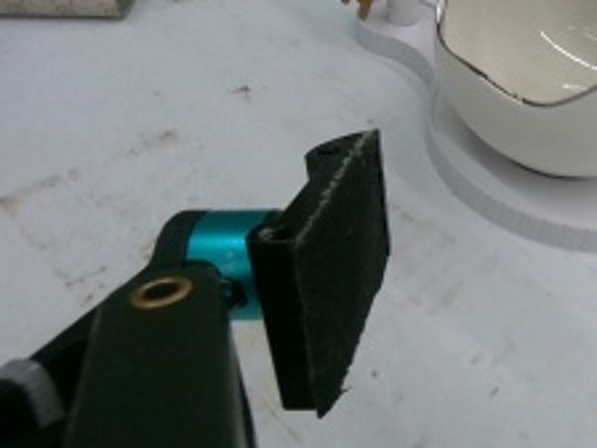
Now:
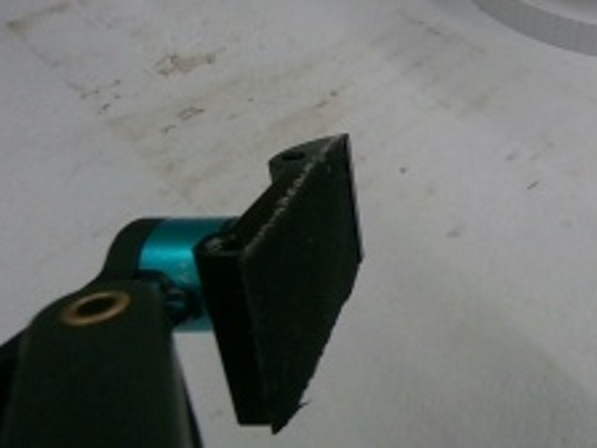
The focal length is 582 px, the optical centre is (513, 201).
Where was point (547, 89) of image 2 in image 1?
[511, 284]
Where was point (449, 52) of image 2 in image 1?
[421, 240]
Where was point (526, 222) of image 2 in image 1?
[486, 434]
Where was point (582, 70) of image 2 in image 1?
[543, 263]
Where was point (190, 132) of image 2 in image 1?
hidden
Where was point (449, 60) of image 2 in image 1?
[421, 249]
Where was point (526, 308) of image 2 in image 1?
out of view
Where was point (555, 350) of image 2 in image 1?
out of view
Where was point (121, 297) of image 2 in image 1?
on the gripper
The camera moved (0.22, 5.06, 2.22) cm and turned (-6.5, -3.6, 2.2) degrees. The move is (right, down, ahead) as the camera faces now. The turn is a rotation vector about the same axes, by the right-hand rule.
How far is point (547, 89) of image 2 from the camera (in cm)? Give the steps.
Same point in image 1: (511, 284)
Lens distortion: small
Without the rotation = (511, 284) rotated by (6.5, 3.6, -2.2) degrees = (549, 217)
Shift in y = 217 - 89 = 128 px
Pixels from centre = 217 - 201 = 16 px
Depth = (focal length * move down - pixels from centre * move ahead) / shift = (582 * 5.06 - 16 * 2.22) / 128 = (2944.92 - 35.52) / 128 = 2909.4 / 128 = 22.7 cm
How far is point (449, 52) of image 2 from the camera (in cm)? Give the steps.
Same point in image 1: (421, 240)
Lens distortion: small
Without the rotation = (421, 240) rotated by (6.5, 3.6, -2.2) degrees = (459, 177)
Shift in y = 177 - 52 = 125 px
Pixels from centre = 177 - 201 = -24 px
Depth = (focal length * move down - pixels from centre * move ahead) / shift = (582 * 5.06 - (-24) * 2.22) / 125 = (2944.92 - (-53.28)) / 125 = 2998.2 / 125 = 24.0 cm
